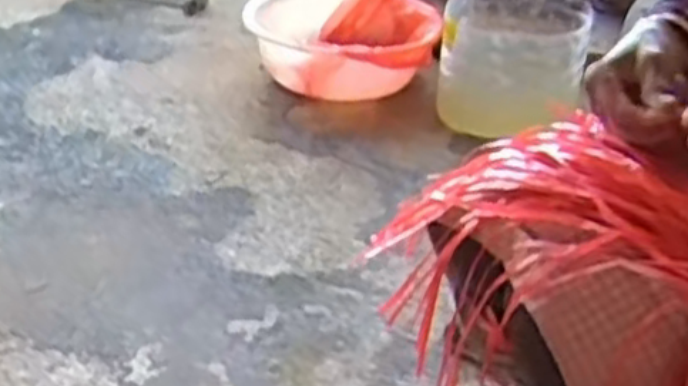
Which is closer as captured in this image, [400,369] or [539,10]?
[400,369]

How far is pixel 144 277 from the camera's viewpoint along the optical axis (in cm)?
120.6

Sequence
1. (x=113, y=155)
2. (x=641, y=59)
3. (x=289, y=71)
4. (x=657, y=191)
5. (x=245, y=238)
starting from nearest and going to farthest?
1. (x=657, y=191)
2. (x=641, y=59)
3. (x=245, y=238)
4. (x=113, y=155)
5. (x=289, y=71)

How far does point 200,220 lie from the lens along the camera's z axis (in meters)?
1.322

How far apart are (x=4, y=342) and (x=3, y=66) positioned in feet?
2.631

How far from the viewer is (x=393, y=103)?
66.72 inches

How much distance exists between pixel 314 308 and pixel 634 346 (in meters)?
0.582

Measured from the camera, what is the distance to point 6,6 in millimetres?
1996

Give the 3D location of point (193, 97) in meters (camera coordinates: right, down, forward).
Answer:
(-0.264, -0.167, 1.641)

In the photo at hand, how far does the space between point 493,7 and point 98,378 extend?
1026mm

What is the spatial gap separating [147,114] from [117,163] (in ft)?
0.596

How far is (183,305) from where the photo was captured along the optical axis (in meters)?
1.163

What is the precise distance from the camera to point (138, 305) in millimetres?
1167

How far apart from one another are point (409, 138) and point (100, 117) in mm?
520

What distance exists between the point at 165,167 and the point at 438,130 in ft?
1.523

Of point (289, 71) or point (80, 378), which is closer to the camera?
point (80, 378)

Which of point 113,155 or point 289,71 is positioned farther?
point 289,71

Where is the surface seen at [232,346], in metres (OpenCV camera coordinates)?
(-0.131, 0.181, 1.111)

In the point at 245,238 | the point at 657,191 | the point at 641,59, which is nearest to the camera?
the point at 657,191

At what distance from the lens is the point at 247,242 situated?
4.180ft

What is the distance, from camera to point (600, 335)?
647 millimetres

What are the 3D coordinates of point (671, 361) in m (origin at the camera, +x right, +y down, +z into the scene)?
(0.219, 0.113, 0.646)

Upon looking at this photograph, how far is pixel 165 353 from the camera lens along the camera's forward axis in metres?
1.102
